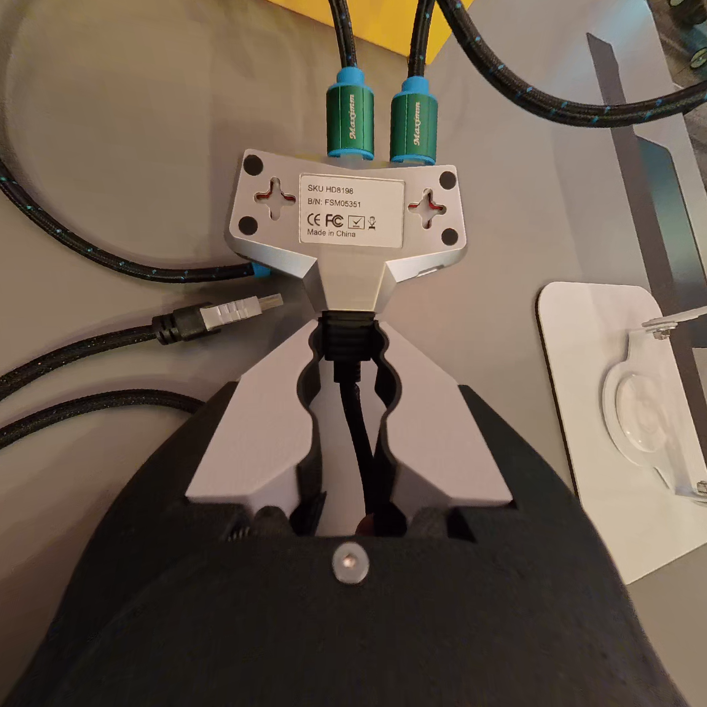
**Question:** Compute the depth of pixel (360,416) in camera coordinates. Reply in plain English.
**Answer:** The distance from the camera to pixel (360,416) is 134 mm.

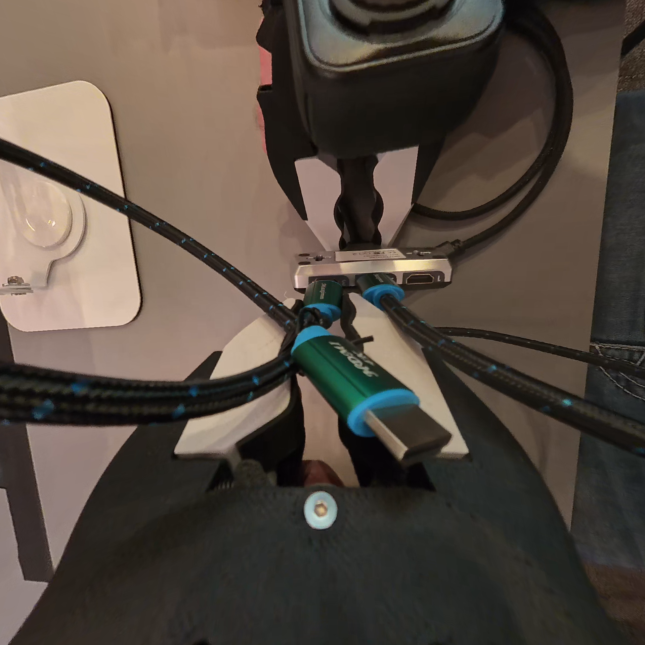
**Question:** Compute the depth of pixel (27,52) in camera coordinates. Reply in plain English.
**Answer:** The distance from the camera to pixel (27,52) is 255 mm.

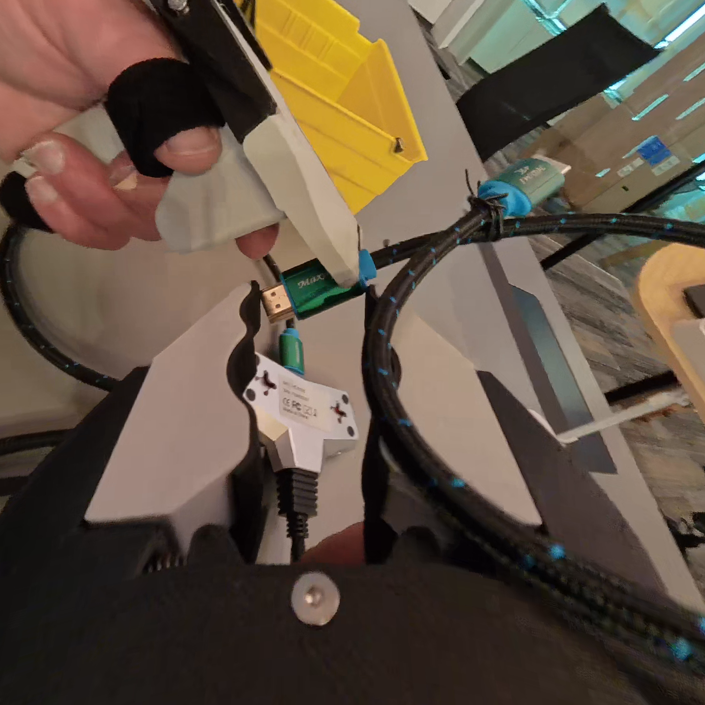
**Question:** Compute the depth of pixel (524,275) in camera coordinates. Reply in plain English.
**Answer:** The distance from the camera to pixel (524,275) is 635 mm.

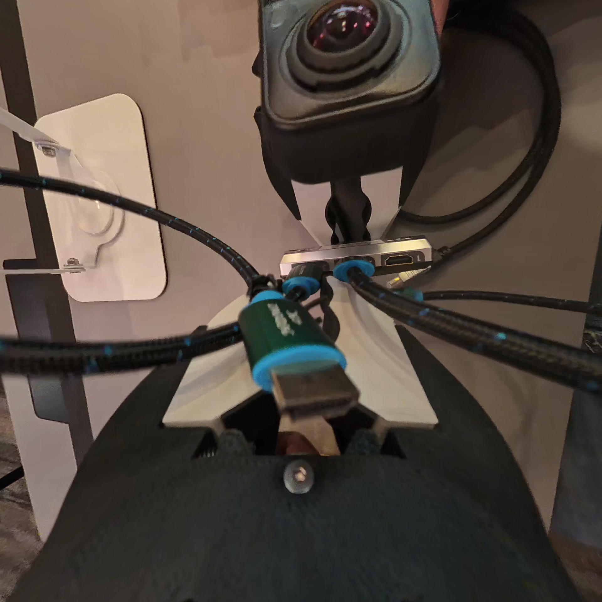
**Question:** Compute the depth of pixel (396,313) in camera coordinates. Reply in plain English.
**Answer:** The distance from the camera to pixel (396,313) is 78 mm.

